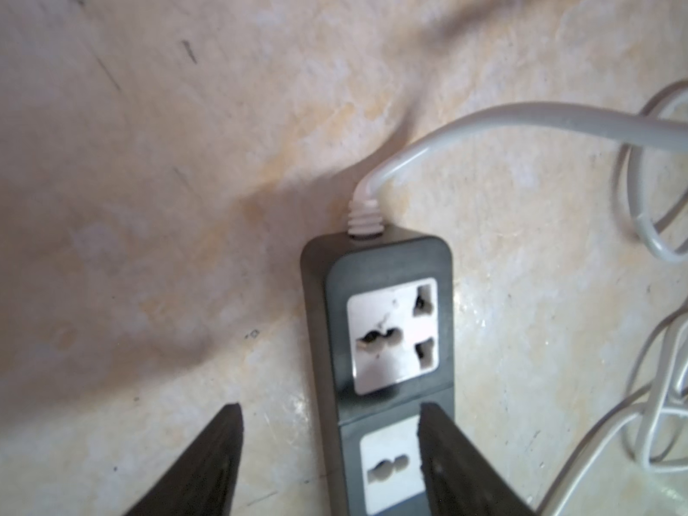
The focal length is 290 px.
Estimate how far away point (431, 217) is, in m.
0.135
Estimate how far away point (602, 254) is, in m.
0.178
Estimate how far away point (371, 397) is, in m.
0.100
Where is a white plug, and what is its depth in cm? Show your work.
Pixel: (391, 316)
Edge pixels: (390, 287), (400, 381)
Apparent span = √((400 − 390)² + (381 − 287)²) = 95 px
Real span ≈ 3.3 cm
Depth = focal length × real span ÷ apparent span = 290 × 3.3 ÷ 95 = 10.1 cm
